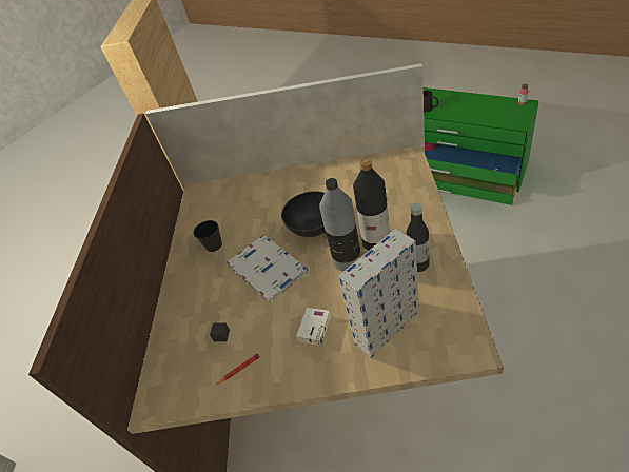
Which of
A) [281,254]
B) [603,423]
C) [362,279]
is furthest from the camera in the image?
[603,423]

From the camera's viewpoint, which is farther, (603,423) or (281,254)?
(603,423)

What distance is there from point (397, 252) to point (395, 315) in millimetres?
206

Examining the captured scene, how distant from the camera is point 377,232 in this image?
133.8 cm

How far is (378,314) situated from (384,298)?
45 millimetres

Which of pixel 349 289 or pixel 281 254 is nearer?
pixel 349 289

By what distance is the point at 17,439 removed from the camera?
82.75 inches

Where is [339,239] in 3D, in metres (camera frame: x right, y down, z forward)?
(0.069, 0.010, 1.272)

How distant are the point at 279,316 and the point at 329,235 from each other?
0.264m

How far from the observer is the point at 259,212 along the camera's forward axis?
5.324 feet

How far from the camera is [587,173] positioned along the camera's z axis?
2522mm

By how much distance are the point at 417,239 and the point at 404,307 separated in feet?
0.615

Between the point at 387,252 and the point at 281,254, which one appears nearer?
the point at 387,252

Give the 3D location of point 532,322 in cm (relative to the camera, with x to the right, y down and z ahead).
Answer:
(95.1, 38.1, 198.1)

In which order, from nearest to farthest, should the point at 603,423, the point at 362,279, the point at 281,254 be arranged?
the point at 362,279
the point at 281,254
the point at 603,423

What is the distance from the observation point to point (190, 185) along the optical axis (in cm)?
179.7

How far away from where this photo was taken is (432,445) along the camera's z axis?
1738mm

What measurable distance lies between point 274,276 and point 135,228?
16.99 inches

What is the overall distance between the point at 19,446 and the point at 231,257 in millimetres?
1376

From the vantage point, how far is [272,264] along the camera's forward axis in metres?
1.424

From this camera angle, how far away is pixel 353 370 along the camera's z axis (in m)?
1.159

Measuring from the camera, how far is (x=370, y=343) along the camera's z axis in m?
1.127

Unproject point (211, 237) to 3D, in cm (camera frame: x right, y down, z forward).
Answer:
(-31.9, 0.5, 147.8)
